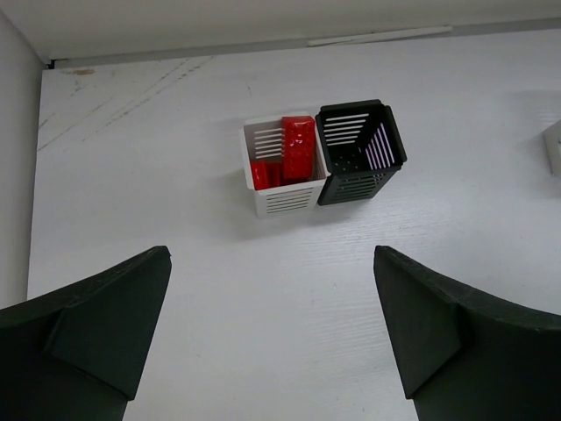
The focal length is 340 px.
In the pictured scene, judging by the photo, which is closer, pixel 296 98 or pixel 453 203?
pixel 453 203

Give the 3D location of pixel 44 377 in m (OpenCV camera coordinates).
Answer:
(-0.052, 0.035, 0.073)

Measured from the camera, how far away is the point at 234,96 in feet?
1.616

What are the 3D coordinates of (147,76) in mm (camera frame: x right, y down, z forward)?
(-197, -202, 496)

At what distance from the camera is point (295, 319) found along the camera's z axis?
1.346 ft

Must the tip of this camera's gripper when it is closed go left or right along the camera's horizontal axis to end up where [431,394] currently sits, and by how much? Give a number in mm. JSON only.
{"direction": "right", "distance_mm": 47}

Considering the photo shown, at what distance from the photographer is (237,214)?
444 millimetres

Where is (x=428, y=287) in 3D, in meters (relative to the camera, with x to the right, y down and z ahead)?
(0.040, 0.020, 0.095)

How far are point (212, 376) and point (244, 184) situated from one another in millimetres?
236

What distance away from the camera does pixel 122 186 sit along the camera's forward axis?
448 millimetres

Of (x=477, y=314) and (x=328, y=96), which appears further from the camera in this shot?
(x=328, y=96)

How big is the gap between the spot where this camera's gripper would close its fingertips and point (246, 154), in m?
0.220

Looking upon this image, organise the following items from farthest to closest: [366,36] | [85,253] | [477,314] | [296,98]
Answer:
[366,36] > [296,98] > [85,253] > [477,314]

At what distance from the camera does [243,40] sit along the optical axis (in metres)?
0.531

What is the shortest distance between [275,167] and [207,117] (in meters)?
0.157

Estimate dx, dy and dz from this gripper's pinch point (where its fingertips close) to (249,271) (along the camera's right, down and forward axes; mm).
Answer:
(-36, 53, 275)

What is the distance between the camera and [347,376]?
39.5 centimetres

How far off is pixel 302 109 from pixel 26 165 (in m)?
0.381

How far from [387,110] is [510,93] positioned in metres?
0.281

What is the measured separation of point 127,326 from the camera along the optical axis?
0.111 m

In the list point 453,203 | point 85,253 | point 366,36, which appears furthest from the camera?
point 366,36

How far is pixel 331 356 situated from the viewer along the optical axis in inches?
15.76

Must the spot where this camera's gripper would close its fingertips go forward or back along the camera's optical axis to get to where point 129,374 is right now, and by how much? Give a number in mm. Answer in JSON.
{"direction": "back", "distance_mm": 38}

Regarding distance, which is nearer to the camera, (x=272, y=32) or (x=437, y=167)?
(x=437, y=167)

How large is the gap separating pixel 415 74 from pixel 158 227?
434 mm

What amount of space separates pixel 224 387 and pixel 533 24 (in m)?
0.726

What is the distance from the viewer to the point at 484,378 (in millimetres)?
69
